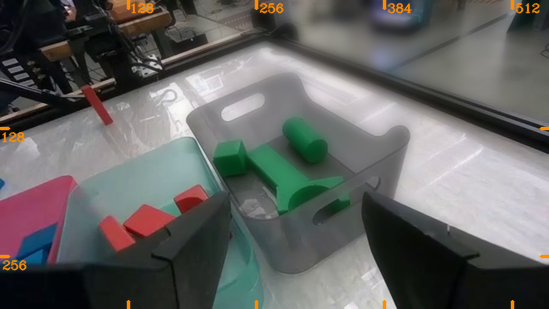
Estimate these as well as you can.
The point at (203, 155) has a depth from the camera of two hundred sixty-seven millimetres.
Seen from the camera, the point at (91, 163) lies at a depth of four hundred thirty-two millimetres.
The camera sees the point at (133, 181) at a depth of two hundred eighty-seven millimetres.
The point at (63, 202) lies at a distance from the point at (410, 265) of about three hundred twenty-three millimetres.
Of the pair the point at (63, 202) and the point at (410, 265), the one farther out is the point at (63, 202).
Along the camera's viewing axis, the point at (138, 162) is two hundred eighty-one millimetres out.
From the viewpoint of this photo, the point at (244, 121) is three hundred forty millimetres away.
